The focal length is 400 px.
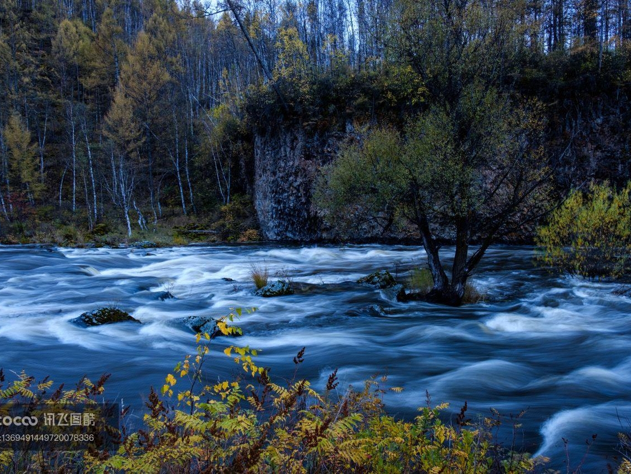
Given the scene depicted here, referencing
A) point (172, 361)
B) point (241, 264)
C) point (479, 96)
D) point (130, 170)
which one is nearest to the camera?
point (172, 361)

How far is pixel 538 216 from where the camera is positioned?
10.6 meters

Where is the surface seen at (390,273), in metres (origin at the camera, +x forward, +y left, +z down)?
(16.75, -3.21, 1.54)

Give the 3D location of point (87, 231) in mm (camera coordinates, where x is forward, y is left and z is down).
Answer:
(32303, 18128, -435)

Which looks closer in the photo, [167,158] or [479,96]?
[479,96]

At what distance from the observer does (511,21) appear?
439 inches

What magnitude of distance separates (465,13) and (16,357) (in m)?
13.5

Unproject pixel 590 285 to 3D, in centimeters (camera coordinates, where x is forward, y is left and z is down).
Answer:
(1260, -900, 160)

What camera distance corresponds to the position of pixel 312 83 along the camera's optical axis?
28.0m

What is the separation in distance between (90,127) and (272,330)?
43957mm

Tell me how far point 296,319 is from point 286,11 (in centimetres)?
3633

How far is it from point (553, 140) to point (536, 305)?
16.5m

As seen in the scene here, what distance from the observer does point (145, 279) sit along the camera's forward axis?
17015 mm

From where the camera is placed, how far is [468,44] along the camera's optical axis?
1104 cm

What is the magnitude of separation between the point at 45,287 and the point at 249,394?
42.9ft

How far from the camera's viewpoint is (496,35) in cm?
1082

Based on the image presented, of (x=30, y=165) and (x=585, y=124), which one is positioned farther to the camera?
(x=30, y=165)

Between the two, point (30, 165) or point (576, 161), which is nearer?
point (576, 161)

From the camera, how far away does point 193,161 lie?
43.1 meters

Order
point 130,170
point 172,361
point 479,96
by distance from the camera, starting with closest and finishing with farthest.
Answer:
1. point 172,361
2. point 479,96
3. point 130,170

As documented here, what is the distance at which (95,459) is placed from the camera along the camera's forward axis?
8.66 feet

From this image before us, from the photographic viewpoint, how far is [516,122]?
1126 cm

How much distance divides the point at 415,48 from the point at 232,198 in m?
28.3
